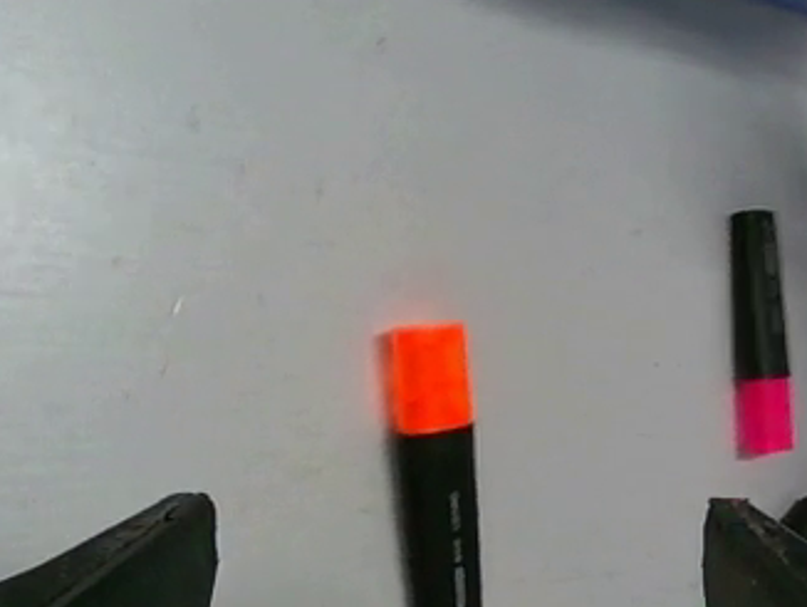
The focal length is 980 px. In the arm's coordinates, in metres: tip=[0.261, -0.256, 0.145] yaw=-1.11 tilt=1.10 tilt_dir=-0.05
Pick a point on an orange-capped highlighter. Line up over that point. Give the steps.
Orange-capped highlighter: pixel (434, 486)
Where the gripper would land: (106, 475)
Offset right in the picture ≈ 0.094 m
Offset up in the picture ≈ -0.006 m
Picture right, in the arm's axes = (cos(yaw), sin(yaw)) = (cos(-1.11), sin(-1.11)) = (0.445, -0.896)
Picture up, in the arm's axes = (-sin(yaw), cos(yaw)) = (0.896, 0.445)
Move = offset right × picture right + offset up × picture up = 0.094 × (0.445, -0.896) + (-0.006) × (0.896, 0.445) = (0.036, -0.087) m
Target = tip + move = (0.261, -0.256) + (0.036, -0.087) = (0.297, -0.343) m
Distance to move = √(0.036² + (-0.087)²) = 0.094 m
Lined up to begin with (within 0.02 m)? 0.094 ≥ 0.02, so no
